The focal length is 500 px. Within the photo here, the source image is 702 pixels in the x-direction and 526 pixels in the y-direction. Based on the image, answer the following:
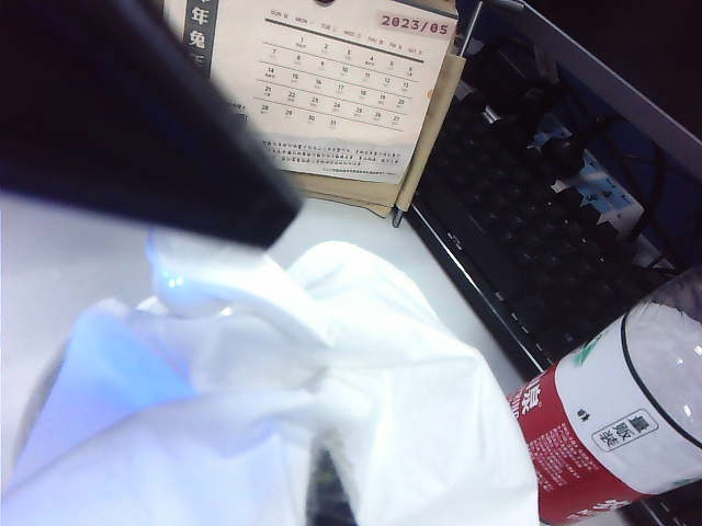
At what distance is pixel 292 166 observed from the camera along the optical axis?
1.062 feet

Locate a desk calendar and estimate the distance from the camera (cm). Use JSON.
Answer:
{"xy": [328, 88], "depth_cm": 30.2}

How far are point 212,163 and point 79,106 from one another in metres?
0.018

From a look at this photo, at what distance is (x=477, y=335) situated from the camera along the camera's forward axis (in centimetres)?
32.9

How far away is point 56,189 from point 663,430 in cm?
18.6

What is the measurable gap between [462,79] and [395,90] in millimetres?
188

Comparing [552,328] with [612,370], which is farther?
[552,328]

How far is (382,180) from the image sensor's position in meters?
0.346

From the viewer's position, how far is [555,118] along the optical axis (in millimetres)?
452

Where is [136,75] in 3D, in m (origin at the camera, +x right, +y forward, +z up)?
(-0.029, 0.066, 0.025)

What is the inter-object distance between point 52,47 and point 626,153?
0.481 m

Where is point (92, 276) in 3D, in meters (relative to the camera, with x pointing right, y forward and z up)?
(-0.137, 0.260, -0.008)

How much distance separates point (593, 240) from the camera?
36.3 cm

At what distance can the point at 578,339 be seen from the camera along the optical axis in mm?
303

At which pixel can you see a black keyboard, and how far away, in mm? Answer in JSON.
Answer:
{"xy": [516, 230], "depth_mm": 350}

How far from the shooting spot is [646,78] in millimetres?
288

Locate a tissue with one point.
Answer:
(384,361)

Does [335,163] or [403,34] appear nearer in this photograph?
[403,34]

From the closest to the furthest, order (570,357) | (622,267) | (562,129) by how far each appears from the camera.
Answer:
(570,357) < (622,267) < (562,129)

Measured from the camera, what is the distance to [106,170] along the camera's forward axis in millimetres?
70
